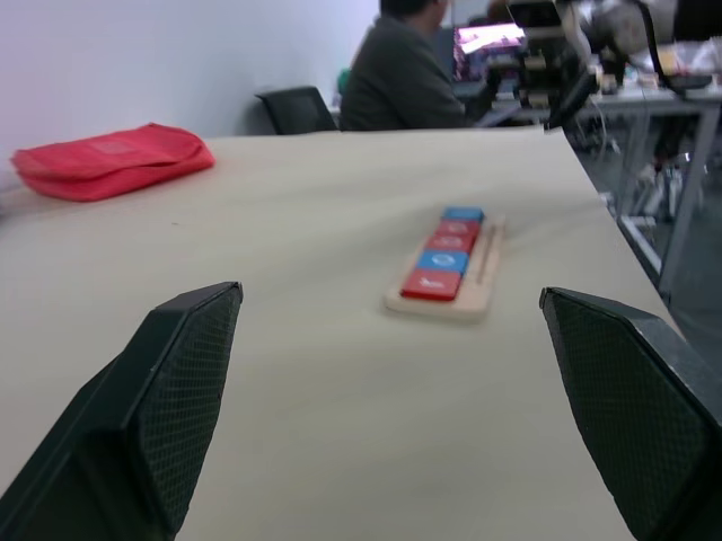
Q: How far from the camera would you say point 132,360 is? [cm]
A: Roughly 6.4 cm.
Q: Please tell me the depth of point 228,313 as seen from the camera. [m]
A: The camera is 0.095 m from point 228,313.
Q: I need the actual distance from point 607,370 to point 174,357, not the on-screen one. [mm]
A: About 71 mm apart.
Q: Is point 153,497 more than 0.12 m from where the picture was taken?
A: No
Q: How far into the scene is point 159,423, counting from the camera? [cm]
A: 6.2 cm or so.
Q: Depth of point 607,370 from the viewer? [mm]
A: It's about 76 mm away.
